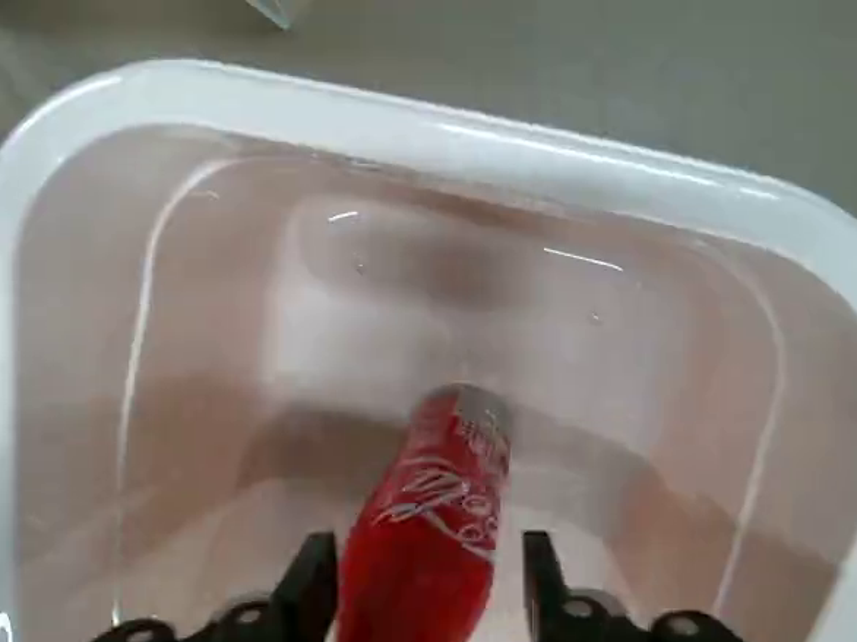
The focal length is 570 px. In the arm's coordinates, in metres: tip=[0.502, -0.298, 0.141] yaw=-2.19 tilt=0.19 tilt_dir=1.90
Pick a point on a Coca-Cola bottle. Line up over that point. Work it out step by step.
Coca-Cola bottle: pixel (426, 543)
Spot straight below the gripper: (444, 510)
Gap right in the picture ≈ -0.003 m
Gap up in the picture ≈ -0.002 m
Picture right, in the arm's axes = (cos(yaw), sin(yaw)) = (cos(-2.19), sin(-2.19)) = (-0.580, -0.814)
Picture up, in the arm's axes = (-sin(yaw), cos(yaw)) = (0.814, -0.580)
Move = gap right * picture right + gap up * picture up = -0.003 * (-0.580, -0.814) + (-0.002) * (0.814, -0.580) = (0.000, 0.004) m
New position = tip + move = (0.502, -0.298) + (0.000, 0.004) = (0.502, -0.294) m
Length of the move = sqrt(0.000^2 + 0.004^2) = 0.004 m
Lined up to begin with (within 0.02 m)? 0.004 < 0.02, so yes
